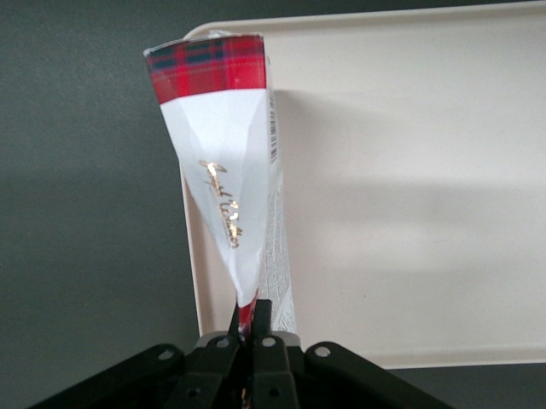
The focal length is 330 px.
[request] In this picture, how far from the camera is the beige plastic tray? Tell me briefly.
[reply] 0.237 metres, roughly.
